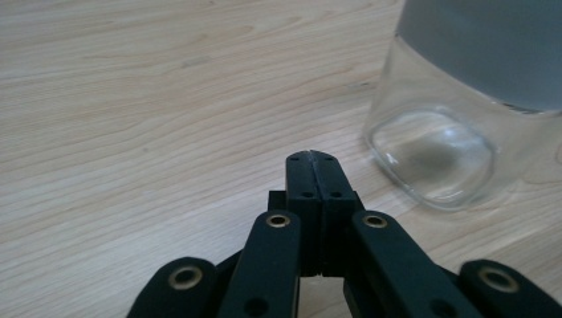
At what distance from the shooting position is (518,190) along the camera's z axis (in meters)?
0.15

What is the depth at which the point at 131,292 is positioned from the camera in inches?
4.62

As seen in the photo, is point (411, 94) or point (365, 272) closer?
point (365, 272)

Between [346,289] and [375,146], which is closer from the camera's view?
[346,289]

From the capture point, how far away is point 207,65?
22.1cm

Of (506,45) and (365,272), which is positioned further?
(506,45)

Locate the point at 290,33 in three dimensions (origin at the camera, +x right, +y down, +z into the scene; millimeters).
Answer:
(8, -114, 255)

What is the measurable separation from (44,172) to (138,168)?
0.05 m

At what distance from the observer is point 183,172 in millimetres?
156

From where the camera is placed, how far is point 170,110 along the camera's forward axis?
0.616ft

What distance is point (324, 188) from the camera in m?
0.08

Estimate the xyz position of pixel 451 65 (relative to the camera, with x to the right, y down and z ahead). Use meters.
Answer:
(0.061, -0.034, 0.103)

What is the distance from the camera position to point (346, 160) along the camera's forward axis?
6.41 inches

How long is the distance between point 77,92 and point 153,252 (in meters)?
0.14

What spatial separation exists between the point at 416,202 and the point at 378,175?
2.3cm

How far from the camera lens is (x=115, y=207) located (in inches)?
5.60

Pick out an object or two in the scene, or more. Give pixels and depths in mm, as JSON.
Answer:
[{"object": "jar", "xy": [457, 113], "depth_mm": 190}]

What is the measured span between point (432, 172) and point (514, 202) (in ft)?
0.14
